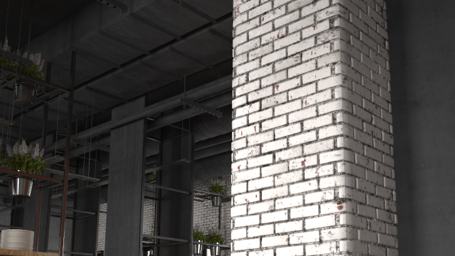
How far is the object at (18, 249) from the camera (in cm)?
619.9
